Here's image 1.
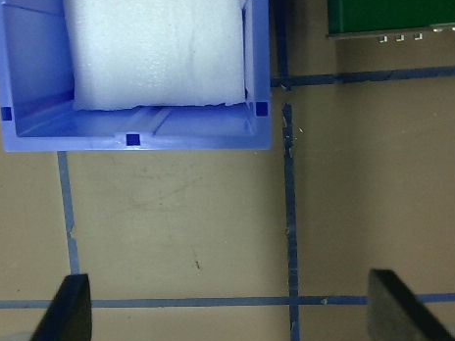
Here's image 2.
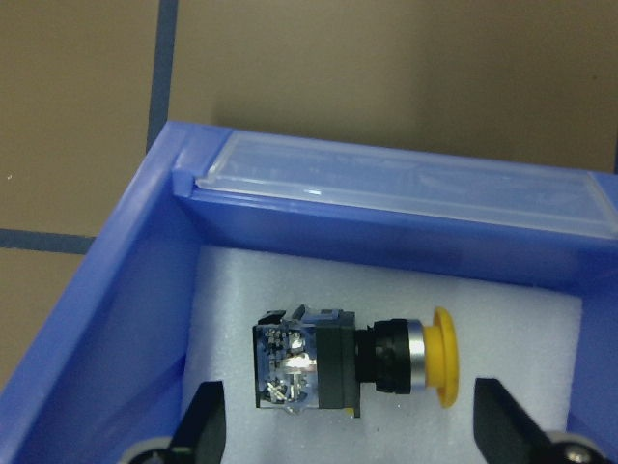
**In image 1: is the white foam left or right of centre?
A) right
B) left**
B) left

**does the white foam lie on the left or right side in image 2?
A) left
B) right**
B) right

